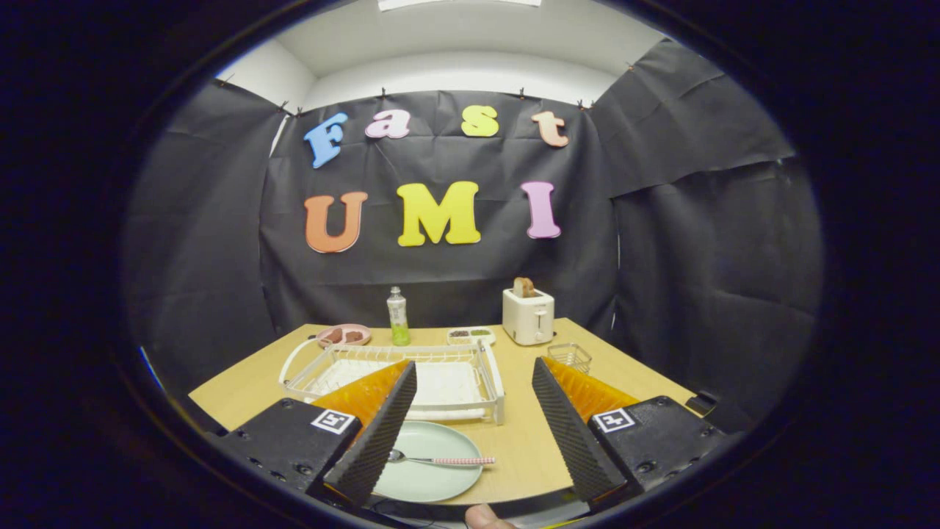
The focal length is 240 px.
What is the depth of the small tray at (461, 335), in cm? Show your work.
True size ≈ 16.3 cm
Edges: (446, 335), (495, 335)
Size in the image = 495 - 446 = 49 px
Depth = focal length * true size / size in the image = 240 * 16.3 / 49 = 79.8 cm
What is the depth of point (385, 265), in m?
0.936
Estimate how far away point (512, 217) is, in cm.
101.2
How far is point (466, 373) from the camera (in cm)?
49.7
